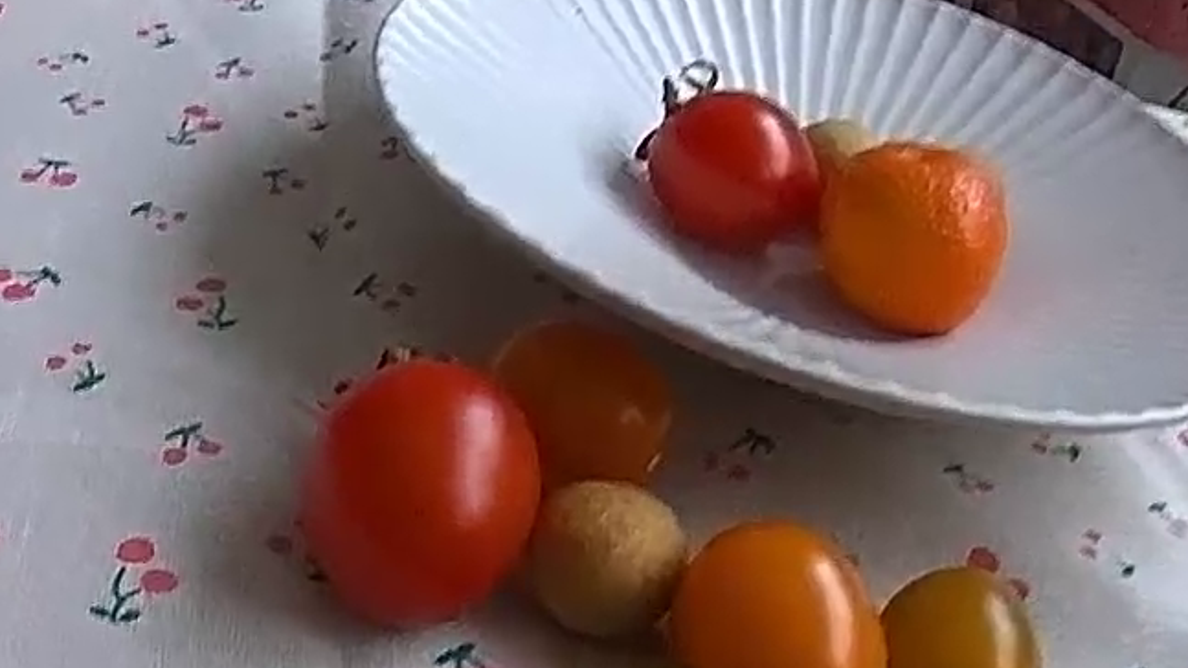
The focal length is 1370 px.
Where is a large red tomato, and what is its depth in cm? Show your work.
Location: (423, 489)
Edge pixels: (374, 624), (468, 365)
Apparent size = √((468 - 374)² + (624 - 365)²) = 276 px
Real size ≈ 4.3 cm
Depth = focal length · real size / apparent size = 1370 · 4.3 / 276 = 21.3 cm
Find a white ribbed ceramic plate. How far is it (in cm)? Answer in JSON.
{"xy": [1126, 356], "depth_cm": 26.8}
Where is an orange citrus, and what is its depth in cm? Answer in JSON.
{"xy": [909, 237], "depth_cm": 27.8}
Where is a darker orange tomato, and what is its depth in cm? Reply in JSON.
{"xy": [588, 402], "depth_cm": 23.8}
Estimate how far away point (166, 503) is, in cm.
23.0
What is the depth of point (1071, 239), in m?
0.318
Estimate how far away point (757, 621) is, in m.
0.201
